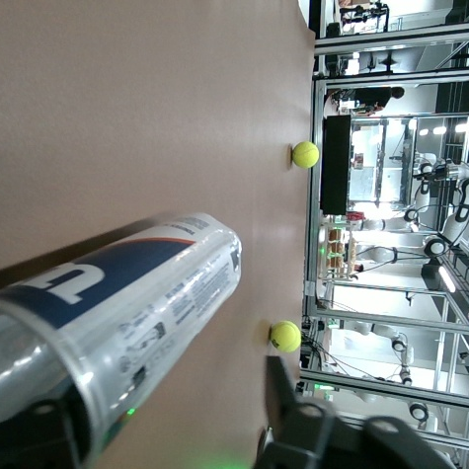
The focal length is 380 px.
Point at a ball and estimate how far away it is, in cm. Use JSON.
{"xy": [284, 333], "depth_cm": 82.3}
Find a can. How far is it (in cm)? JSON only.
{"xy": [103, 323], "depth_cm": 14.2}
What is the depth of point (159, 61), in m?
0.30
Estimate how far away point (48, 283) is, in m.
0.15
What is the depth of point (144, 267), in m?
0.18
